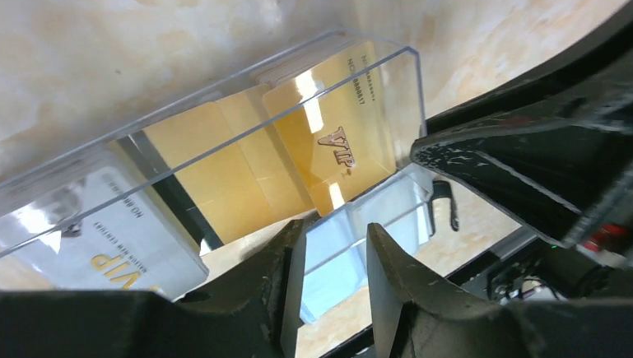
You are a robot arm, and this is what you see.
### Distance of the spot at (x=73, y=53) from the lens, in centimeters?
15.4

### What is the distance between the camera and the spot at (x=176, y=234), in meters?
0.184

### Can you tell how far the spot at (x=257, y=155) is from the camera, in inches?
7.6

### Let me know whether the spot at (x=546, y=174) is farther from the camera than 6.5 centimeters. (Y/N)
Y

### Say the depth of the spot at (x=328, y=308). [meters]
0.310

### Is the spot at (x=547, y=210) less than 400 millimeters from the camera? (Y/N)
Y

